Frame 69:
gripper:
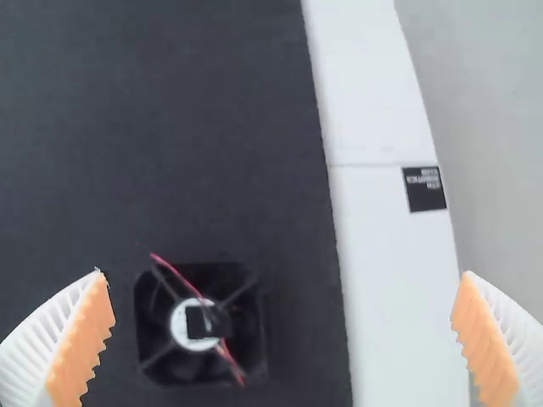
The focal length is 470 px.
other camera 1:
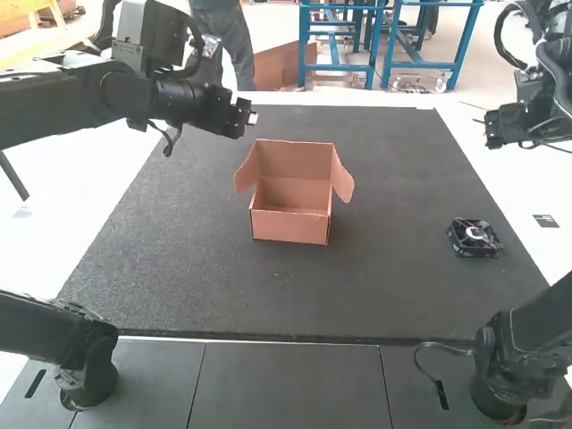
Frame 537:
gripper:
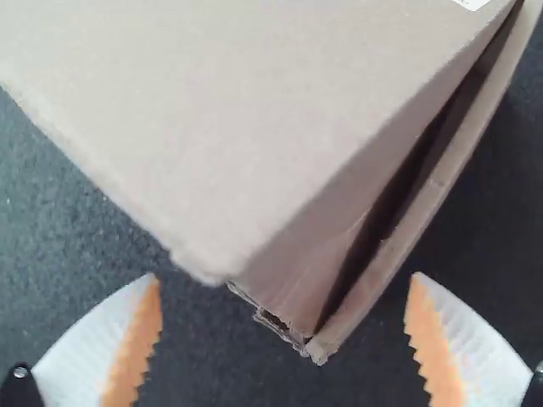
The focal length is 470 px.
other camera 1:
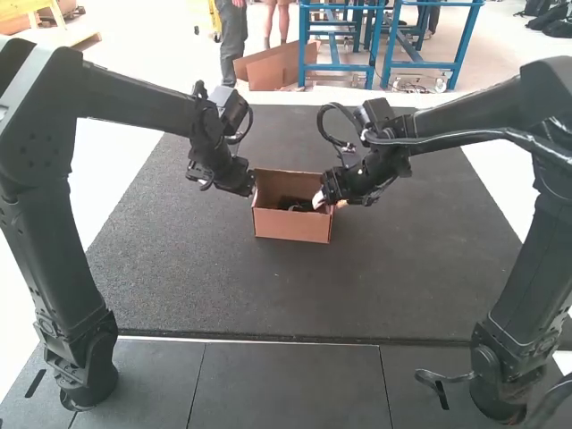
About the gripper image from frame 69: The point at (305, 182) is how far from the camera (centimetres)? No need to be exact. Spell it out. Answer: Forty centimetres
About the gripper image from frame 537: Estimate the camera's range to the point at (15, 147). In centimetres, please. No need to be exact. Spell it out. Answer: Twenty-eight centimetres
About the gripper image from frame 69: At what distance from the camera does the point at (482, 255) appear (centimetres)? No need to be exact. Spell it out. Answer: Forty-seven centimetres
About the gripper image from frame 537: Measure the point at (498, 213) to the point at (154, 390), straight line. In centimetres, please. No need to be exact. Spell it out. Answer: Twenty centimetres
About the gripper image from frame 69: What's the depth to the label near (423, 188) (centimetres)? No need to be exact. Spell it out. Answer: Forty-five centimetres
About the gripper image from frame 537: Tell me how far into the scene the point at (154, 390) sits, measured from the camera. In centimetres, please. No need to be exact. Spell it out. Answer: Twenty-three centimetres
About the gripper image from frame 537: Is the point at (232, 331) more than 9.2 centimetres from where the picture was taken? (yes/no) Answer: Yes
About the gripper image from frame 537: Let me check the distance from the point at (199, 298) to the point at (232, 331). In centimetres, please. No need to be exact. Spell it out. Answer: Two centimetres
